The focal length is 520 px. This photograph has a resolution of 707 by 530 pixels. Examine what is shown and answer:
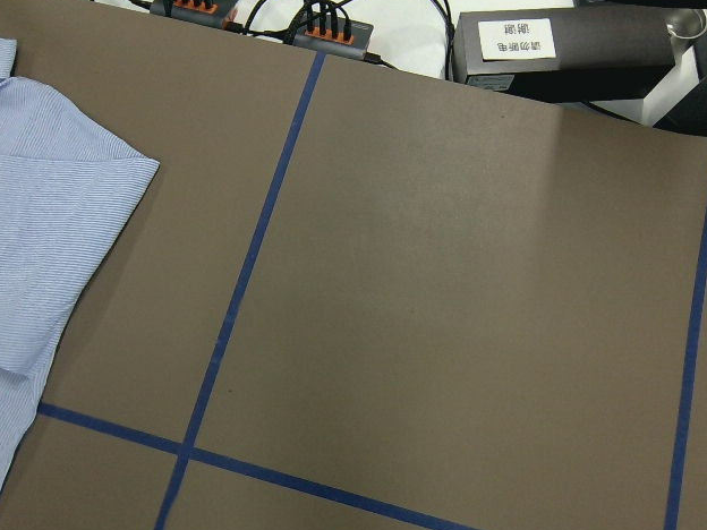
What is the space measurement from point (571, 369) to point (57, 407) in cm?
44.7

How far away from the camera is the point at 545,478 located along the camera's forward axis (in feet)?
1.423

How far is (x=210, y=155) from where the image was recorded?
1.665ft

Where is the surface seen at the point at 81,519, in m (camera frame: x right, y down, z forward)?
(-0.224, 0.209, 0.431)

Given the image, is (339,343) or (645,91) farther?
(645,91)

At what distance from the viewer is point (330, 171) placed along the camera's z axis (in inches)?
19.74

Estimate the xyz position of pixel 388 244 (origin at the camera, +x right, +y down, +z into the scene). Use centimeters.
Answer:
(3.2, -1.9, 48.3)

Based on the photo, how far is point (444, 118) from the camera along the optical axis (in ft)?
1.682

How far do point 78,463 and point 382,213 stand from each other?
13.39 inches

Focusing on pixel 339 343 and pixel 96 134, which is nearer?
pixel 339 343

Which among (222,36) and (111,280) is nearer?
(111,280)

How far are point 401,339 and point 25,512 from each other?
345 millimetres

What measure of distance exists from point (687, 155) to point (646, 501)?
317 mm

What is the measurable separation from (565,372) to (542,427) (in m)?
0.052

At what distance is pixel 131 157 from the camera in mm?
508

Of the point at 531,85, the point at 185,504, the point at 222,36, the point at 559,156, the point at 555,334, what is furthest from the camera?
the point at 531,85

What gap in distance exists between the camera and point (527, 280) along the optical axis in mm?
474

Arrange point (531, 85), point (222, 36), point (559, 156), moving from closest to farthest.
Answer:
point (559, 156) → point (222, 36) → point (531, 85)

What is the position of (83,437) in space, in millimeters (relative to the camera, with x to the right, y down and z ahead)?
(-230, 147, 446)

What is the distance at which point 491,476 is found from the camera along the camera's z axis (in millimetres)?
435

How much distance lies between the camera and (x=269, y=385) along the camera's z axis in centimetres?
45.4

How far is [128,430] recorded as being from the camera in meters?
0.447

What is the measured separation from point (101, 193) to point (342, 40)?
322 mm
